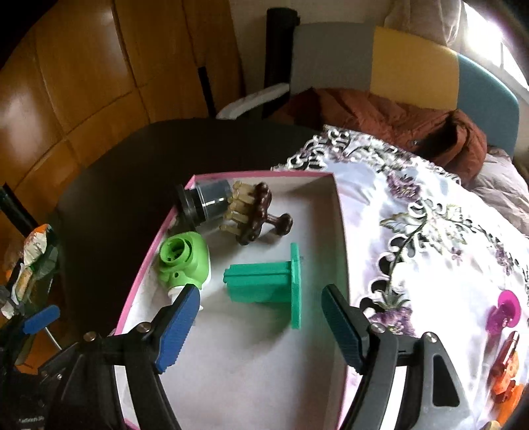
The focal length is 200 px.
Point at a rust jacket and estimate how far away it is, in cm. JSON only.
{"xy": [397, 122], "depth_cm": 45.2}
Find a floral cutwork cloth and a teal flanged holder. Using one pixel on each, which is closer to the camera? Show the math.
Floral cutwork cloth: pixel (430, 232), depth ~ 19.3 cm
Teal flanged holder: pixel (264, 281), depth ~ 15.1 cm
Depths: 15.1 < 19.3
Closer: teal flanged holder
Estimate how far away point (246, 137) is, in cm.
38.7
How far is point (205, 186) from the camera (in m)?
0.22
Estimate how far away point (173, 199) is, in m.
0.29
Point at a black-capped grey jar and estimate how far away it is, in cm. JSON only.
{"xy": [207, 202], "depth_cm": 21.3}
